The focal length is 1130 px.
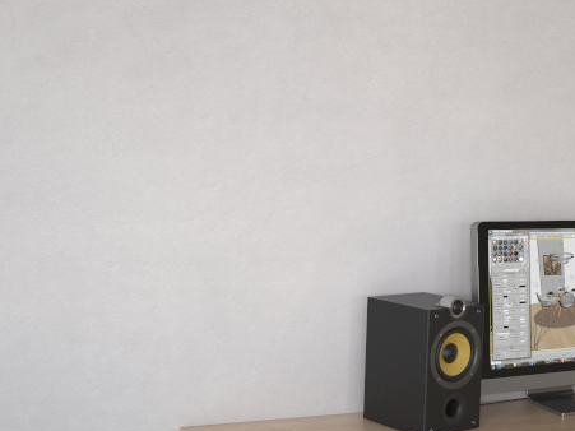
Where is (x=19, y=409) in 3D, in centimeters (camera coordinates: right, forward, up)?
(-63, 277, -46)

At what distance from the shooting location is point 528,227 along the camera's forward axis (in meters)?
3.03

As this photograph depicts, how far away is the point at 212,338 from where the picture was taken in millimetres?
2915

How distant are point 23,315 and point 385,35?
1.16 metres

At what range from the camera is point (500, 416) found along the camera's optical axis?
9.97ft

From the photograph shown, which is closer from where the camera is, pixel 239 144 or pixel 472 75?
pixel 239 144

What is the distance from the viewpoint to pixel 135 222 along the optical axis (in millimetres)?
2824

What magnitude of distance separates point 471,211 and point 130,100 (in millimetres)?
987

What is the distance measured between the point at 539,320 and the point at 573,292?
14 cm

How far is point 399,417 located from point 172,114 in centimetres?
95

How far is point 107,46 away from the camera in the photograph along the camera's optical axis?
277 cm

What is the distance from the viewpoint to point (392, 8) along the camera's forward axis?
3.00 m

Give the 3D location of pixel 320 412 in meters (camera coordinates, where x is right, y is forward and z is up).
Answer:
(0.09, 3.03, -0.53)

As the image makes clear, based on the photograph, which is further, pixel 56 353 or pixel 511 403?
pixel 511 403

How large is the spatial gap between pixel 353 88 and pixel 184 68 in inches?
17.8

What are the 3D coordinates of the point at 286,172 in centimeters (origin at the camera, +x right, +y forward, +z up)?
(0, 294, 11)

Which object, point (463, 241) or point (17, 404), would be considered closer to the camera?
point (17, 404)

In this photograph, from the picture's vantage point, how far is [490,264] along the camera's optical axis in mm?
2980

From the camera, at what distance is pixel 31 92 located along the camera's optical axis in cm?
272

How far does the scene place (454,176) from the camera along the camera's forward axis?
311cm

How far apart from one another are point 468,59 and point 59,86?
1.10 metres
